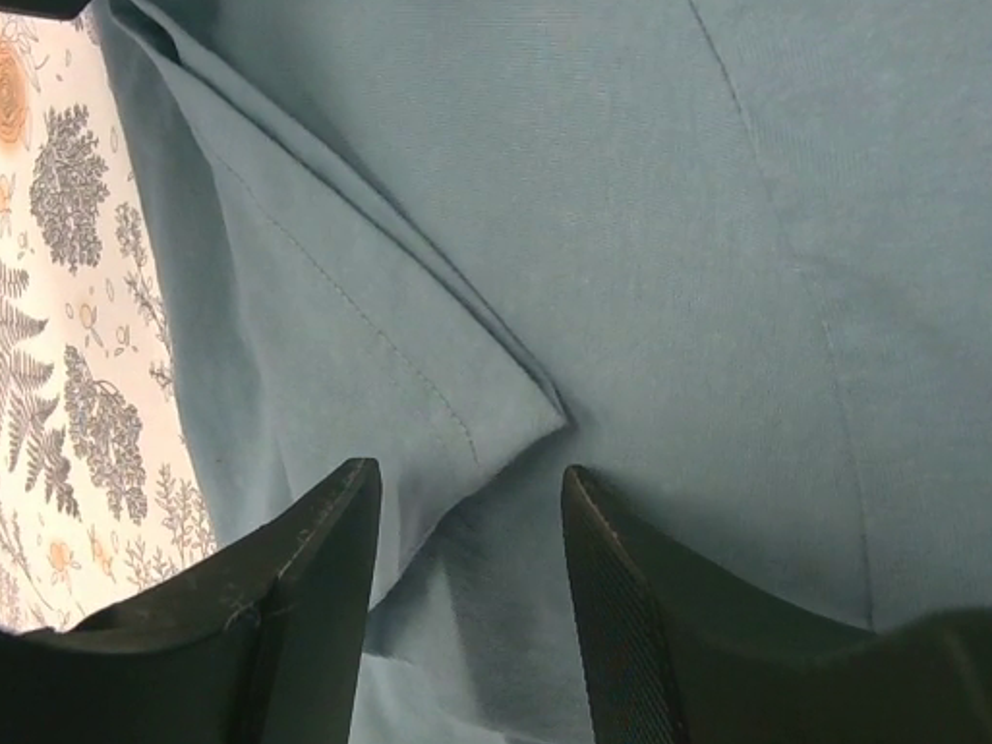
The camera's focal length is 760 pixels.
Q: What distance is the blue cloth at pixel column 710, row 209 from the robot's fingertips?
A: It measures 67 millimeters.
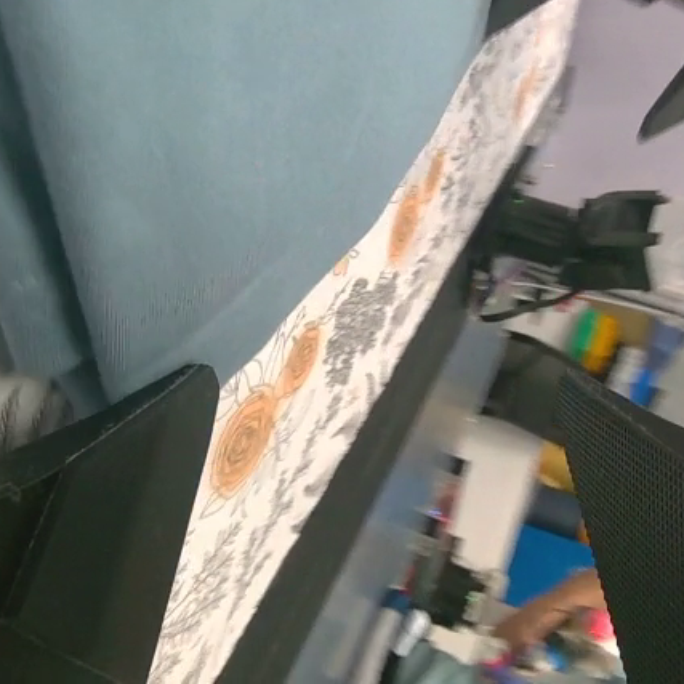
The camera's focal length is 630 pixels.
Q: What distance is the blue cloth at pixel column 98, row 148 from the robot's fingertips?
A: It measures 80 millimeters.
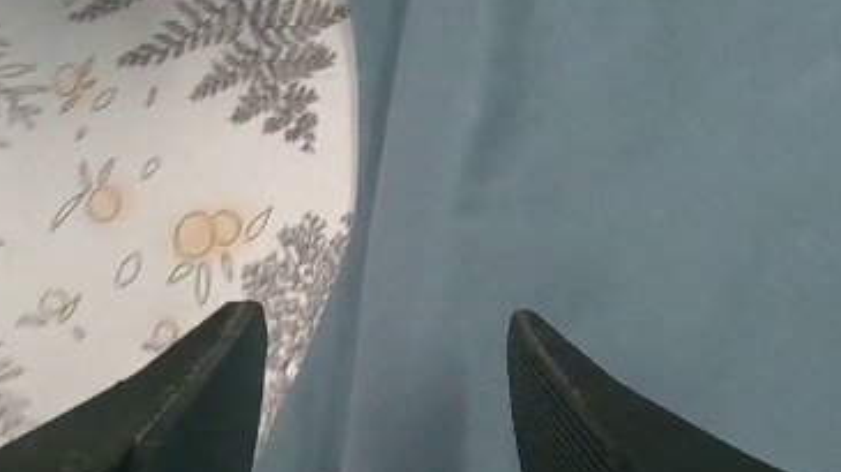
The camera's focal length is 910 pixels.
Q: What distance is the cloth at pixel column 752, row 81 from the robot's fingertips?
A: It measures 113 millimeters.
